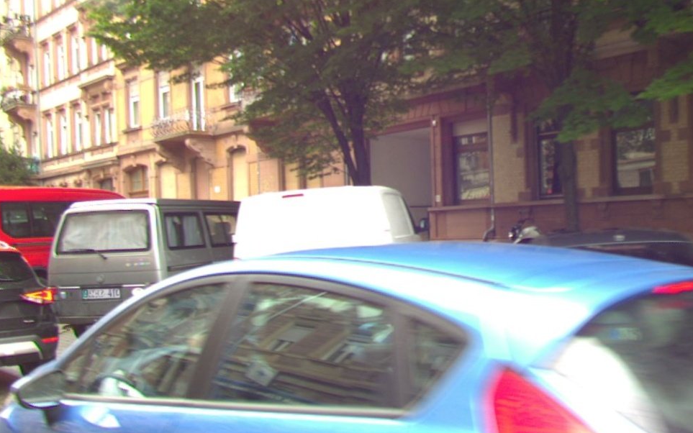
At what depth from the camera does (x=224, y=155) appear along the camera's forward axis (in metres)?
26.7

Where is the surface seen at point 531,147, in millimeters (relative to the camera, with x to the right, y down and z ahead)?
(4276, -1563, 16095)

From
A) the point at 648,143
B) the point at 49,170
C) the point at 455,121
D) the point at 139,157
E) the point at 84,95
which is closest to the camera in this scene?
the point at 648,143

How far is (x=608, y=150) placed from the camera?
14511 millimetres

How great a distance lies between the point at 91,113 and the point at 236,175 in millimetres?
12675

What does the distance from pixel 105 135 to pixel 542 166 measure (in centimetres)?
2431

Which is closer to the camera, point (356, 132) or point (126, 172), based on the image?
point (356, 132)

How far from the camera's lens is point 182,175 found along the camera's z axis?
29.2 m

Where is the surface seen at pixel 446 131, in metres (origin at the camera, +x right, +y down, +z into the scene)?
(2.63, -2.12, 18.37)

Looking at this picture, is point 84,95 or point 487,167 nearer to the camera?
point 487,167

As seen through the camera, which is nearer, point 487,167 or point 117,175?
point 487,167

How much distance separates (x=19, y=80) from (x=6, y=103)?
2.64 m

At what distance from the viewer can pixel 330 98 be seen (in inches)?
556

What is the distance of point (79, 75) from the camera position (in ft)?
120

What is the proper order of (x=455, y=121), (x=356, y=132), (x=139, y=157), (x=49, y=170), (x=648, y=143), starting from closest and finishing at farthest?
(x=356, y=132), (x=648, y=143), (x=455, y=121), (x=139, y=157), (x=49, y=170)

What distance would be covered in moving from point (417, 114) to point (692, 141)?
761 cm

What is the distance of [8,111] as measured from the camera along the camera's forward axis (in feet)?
136

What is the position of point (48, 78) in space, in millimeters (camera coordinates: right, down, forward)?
(-15016, -6896, 39945)

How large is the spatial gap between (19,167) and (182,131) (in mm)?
13561

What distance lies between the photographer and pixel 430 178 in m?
22.7

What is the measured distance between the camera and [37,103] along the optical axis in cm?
4135

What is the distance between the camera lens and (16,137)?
43.8 m

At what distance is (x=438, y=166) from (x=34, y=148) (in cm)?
3137
